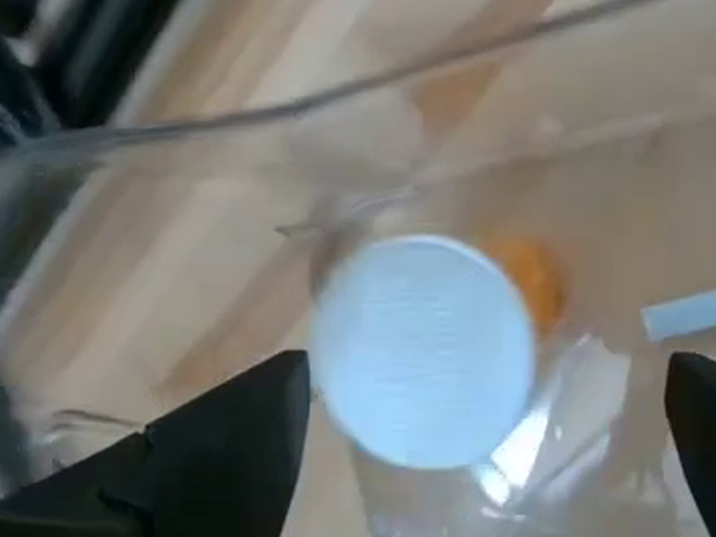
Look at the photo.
[request] How far is pixel (266,449) from the white cap at (423,346)? Use m. Just the number.
[reply] 0.042
[request] Work out how far pixel (560,312) is from pixel (570,449). Use m. Just the number.
[reply] 0.040
[request] how far past the white cap at (423,346) is pixel (306,79), depth-wise
Use m. Just the number.
[reply] 0.077
[request] how far away is pixel (298,121) from the camera in this shot
Use m. Just the number.
[reply] 0.200
[request] Estimate how far from the lens pixel (560,312) is. Use m. Just the number.
[reply] 0.176
[request] Which is closer to where the photo was taken from, pixel (266,449) or pixel (338,401)?
[reply] pixel (266,449)
[request] Tell me the distance from the viewpoint to pixel (570,449). Use m. Just the number.
[reply] 0.179
